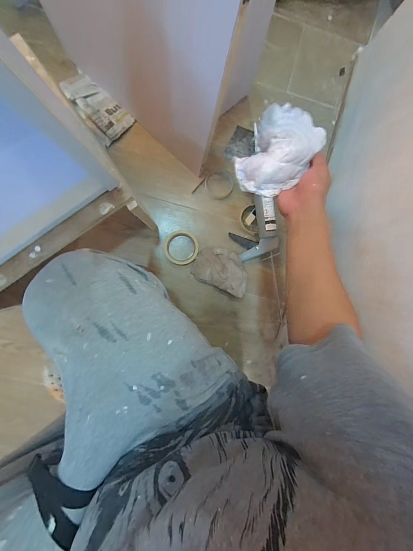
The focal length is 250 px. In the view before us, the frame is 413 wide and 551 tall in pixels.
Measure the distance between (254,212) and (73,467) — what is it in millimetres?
671

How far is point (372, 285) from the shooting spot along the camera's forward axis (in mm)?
454

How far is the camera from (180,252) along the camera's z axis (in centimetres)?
76.1

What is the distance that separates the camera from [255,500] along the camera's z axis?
0.620ft

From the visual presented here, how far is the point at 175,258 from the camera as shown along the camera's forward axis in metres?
0.76

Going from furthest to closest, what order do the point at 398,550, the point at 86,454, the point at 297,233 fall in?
the point at 297,233
the point at 86,454
the point at 398,550

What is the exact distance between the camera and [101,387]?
0.30 meters

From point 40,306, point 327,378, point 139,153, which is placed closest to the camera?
point 327,378

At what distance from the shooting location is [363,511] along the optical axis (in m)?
0.15

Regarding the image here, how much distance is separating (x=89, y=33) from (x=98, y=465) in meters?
1.01

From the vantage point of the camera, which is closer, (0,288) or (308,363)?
(308,363)

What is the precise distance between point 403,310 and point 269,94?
0.71 metres

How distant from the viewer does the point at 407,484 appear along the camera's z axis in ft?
0.48

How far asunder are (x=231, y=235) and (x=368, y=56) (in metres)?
0.59

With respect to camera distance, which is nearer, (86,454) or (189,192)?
(86,454)

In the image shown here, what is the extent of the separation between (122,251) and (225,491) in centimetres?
65.9

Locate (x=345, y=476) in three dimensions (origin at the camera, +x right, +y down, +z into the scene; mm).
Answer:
(91, 131, 166)

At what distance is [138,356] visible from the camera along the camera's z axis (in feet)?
0.99

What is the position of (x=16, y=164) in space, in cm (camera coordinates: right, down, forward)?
(-32.0, -18.7, 42.7)

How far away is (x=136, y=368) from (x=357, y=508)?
0.760ft

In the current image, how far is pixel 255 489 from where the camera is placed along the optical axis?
19.8cm

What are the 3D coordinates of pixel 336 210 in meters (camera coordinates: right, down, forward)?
(0.328, -0.164, 0.641)
